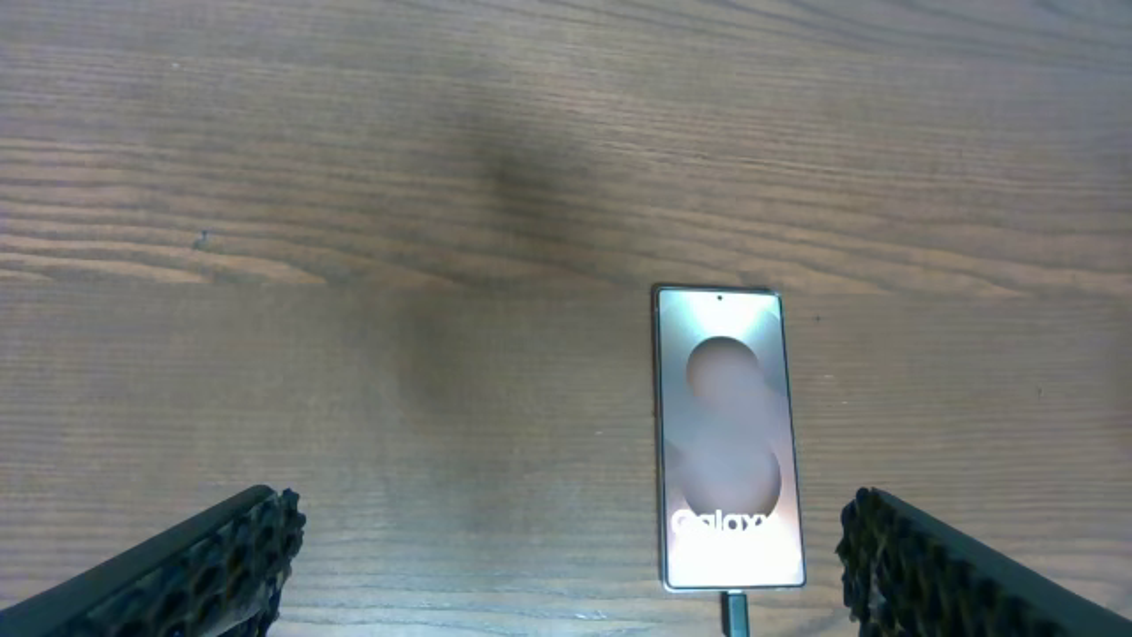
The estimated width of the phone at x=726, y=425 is 7.7 centimeters.
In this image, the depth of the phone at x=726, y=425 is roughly 31.7 centimeters.
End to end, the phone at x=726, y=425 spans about 16.2 centimeters.
